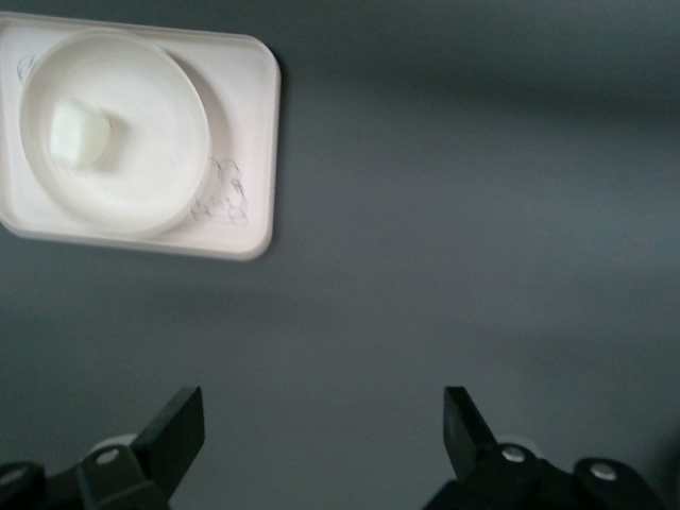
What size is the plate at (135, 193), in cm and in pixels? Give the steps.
Actual span ≈ 19.8 cm
Edges: (27, 78), (203, 184)
Apparent span = sqrt((203 - 27)^2 + (184 - 78)^2) = 205 px
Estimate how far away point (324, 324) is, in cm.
47.5
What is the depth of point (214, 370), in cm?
49.1
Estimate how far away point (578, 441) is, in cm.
49.6
